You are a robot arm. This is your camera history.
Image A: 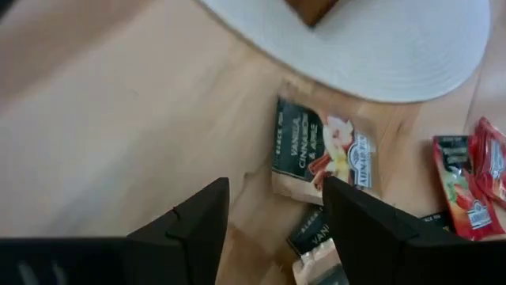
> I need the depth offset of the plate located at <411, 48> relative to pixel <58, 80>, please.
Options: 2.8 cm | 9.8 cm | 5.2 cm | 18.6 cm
9.8 cm
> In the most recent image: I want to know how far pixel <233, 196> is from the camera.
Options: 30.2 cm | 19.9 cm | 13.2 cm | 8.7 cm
13.2 cm
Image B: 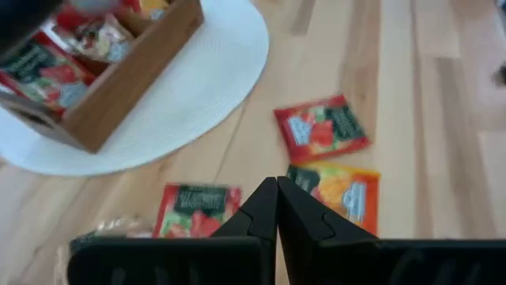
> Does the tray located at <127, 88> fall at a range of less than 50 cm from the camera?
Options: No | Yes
Yes
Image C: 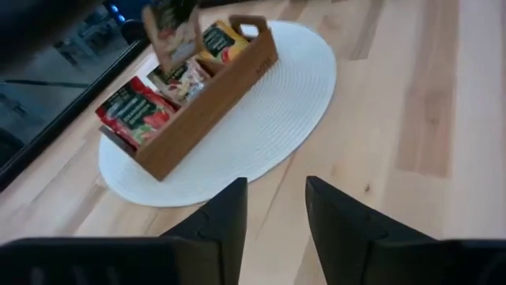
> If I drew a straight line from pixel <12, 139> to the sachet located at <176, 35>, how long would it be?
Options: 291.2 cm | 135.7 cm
291.2 cm
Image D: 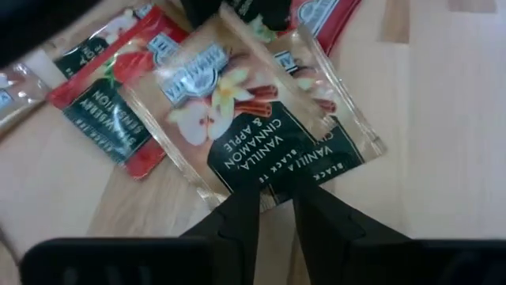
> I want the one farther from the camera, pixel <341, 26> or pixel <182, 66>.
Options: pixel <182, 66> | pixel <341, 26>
pixel <341, 26>
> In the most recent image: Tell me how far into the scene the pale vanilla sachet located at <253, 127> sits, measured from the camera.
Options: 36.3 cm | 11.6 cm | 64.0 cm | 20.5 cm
11.6 cm
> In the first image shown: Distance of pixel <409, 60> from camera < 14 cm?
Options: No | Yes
No
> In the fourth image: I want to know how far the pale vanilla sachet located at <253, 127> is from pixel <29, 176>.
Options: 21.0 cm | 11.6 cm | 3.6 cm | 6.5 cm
11.6 cm
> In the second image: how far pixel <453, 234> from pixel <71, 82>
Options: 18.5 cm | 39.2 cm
39.2 cm
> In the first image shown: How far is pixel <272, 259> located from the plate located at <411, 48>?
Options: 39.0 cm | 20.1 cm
20.1 cm
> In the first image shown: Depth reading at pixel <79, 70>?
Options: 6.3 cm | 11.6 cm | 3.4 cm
11.6 cm
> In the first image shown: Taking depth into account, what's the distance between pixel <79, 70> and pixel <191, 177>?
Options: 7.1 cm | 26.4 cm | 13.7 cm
7.1 cm
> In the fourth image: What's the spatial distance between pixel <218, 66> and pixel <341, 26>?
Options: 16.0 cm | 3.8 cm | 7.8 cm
7.8 cm
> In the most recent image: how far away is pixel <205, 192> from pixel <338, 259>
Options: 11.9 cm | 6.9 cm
6.9 cm
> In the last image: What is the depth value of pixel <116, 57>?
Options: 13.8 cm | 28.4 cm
13.8 cm
